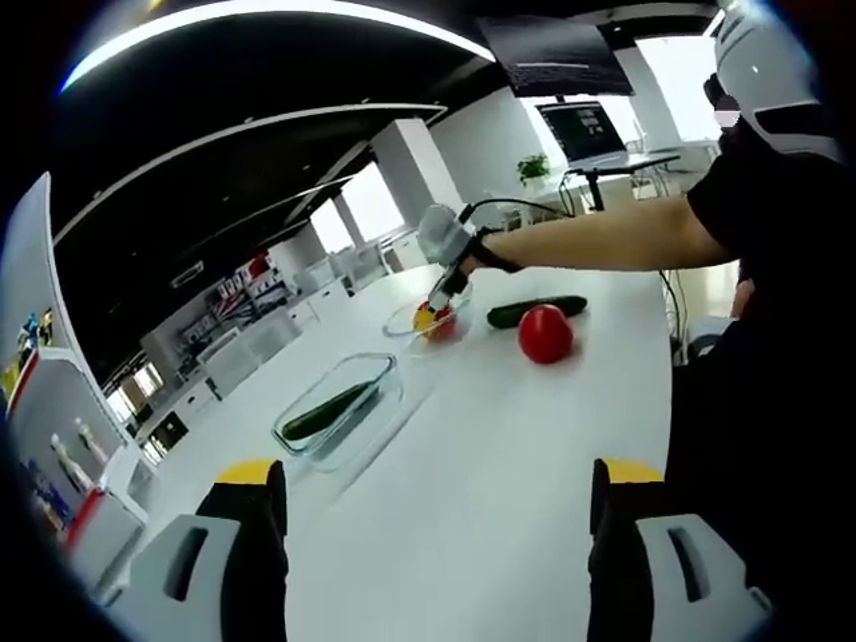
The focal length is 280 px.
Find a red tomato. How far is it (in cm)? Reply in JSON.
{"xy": [545, 335], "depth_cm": 30.3}
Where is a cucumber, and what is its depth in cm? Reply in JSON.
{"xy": [503, 317], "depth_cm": 42.4}
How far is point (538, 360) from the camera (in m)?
0.32
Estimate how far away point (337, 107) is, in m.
2.39
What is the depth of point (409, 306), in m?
0.55
